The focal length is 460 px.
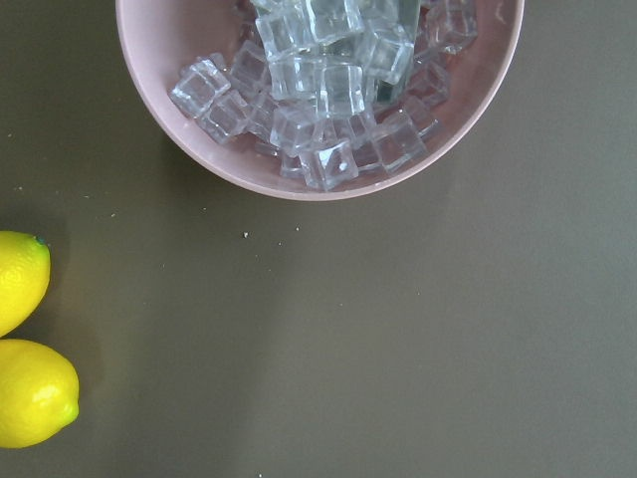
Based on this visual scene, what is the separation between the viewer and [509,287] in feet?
1.06

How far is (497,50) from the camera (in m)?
0.23

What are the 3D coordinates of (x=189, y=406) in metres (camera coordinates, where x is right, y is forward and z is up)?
(-0.097, 0.344, -0.126)

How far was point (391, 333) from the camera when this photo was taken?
33.0cm

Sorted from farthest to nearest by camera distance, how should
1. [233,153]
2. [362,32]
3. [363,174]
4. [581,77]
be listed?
[581,77]
[233,153]
[363,174]
[362,32]

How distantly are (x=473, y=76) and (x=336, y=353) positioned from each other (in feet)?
0.67

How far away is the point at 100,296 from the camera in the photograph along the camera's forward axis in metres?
0.34

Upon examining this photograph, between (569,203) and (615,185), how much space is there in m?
0.03

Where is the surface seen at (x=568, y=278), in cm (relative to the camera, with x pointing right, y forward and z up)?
(17.3, 31.9, -2.8)

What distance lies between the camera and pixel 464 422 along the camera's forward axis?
32.9cm

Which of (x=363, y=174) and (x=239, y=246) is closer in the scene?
(x=363, y=174)

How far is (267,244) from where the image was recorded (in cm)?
33.3

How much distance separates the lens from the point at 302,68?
0.787 feet

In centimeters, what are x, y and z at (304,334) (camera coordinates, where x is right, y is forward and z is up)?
(-1.1, 33.5, -7.0)

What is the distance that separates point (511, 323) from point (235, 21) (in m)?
0.28

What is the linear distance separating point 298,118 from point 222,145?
0.05 m

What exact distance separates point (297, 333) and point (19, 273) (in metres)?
0.19

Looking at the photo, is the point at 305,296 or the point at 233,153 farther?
the point at 305,296

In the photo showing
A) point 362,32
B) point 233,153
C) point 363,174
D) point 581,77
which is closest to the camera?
point 362,32

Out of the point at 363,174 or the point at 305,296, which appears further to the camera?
the point at 305,296

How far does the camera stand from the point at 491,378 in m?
0.33

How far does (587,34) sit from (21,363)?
1.425 ft

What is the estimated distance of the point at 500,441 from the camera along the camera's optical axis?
328 millimetres
